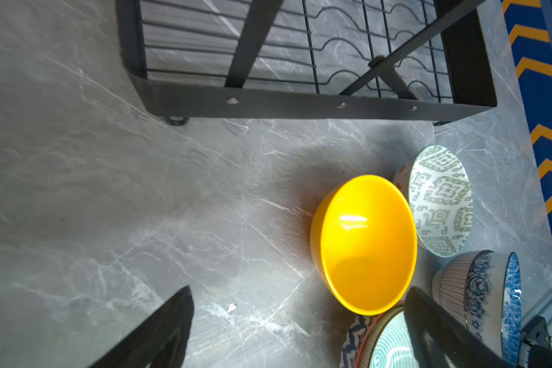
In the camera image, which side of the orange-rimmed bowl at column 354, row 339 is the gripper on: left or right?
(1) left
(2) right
1

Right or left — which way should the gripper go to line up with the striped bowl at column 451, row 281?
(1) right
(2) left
1

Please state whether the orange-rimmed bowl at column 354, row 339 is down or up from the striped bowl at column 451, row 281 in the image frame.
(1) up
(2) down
2

